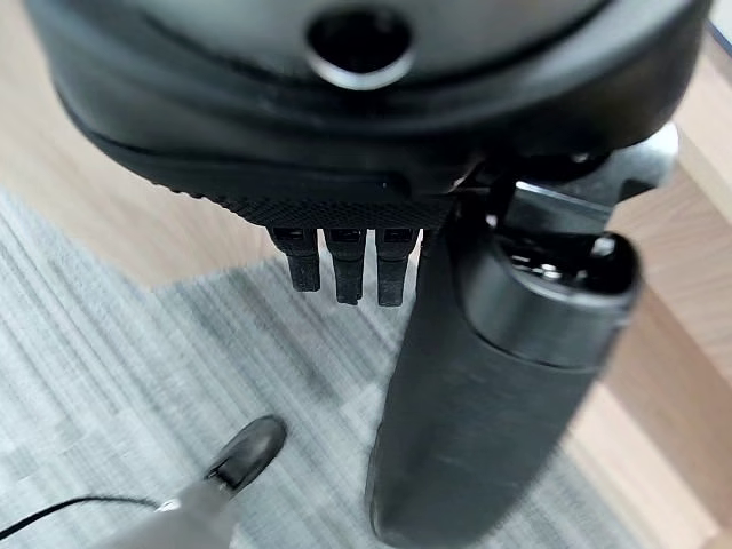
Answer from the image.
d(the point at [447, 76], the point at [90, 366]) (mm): 681
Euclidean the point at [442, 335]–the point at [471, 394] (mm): 12
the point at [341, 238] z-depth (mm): 136
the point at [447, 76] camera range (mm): 42
